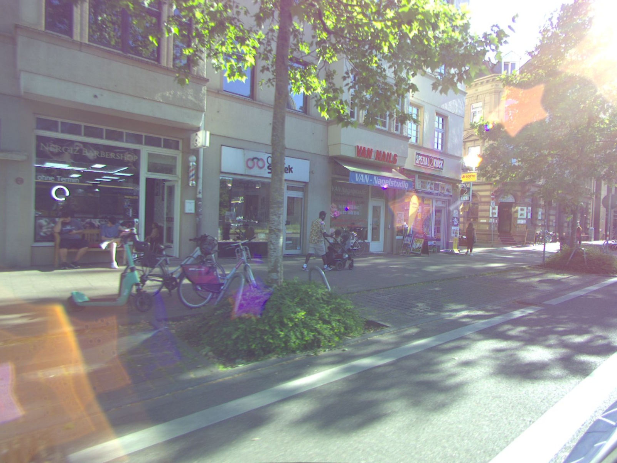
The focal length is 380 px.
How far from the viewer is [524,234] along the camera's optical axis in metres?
31.3

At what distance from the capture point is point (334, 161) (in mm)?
14605

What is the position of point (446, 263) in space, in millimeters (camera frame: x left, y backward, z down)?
(-5064, -14145, 1117)

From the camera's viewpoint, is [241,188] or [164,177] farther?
[241,188]

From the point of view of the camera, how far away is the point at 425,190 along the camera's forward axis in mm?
18414

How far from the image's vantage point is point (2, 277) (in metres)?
7.27

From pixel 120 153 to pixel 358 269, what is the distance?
7.19 m

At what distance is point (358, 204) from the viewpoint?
19368mm

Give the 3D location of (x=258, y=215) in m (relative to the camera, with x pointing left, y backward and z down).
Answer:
(2.16, -16.62, -0.68)

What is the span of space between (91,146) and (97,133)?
0.37 meters

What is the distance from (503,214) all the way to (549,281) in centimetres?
2448

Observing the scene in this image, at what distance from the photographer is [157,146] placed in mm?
10468

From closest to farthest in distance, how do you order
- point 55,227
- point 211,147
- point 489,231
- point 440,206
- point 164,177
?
point 55,227 < point 164,177 < point 211,147 < point 440,206 < point 489,231

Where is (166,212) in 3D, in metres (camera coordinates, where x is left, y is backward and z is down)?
(4.35, -11.65, -0.56)

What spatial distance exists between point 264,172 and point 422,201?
9.44m

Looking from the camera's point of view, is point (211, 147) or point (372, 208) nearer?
point (211, 147)

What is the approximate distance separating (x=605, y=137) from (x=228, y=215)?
14.4 m

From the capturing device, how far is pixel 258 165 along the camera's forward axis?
12314 millimetres

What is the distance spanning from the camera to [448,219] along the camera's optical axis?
20328 mm

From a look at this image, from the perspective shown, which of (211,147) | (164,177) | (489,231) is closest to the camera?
(164,177)

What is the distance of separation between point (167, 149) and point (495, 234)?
1032 inches

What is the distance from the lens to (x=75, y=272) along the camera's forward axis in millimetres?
8239

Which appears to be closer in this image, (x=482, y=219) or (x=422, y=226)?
(x=422, y=226)
